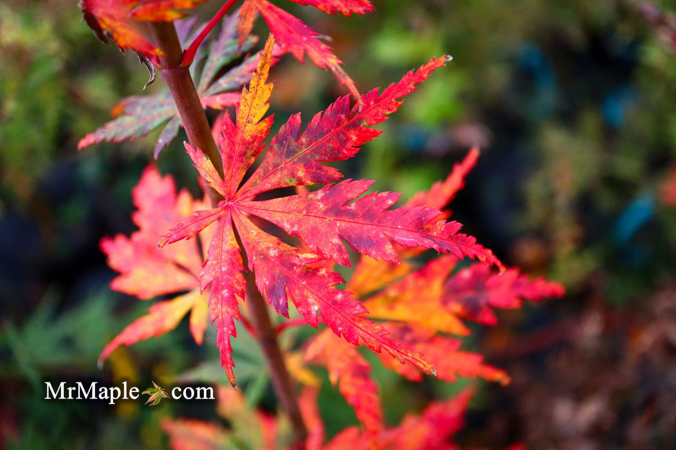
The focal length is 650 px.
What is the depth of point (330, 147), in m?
0.15
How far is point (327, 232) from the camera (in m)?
0.15
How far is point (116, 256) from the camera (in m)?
0.21
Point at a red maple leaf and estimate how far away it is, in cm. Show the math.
Location: (308, 215)
Edges: (270, 37), (316, 323)
Apparent size = √((316 − 270)² + (323 − 37)²) = 290 px
True size ≈ 6.6 cm
Distance from the camera = focal length × true size / apparent size = 650 × 6.6 / 290 = 14.8 cm
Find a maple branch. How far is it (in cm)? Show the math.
Location: (186, 96)
Edges: (159, 23), (221, 198)
Apparent size = √((221 − 159)² + (198 − 23)²) = 186 px
True size ≈ 4.5 cm
Distance from the camera = focal length × true size / apparent size = 650 × 4.5 / 186 = 15.7 cm
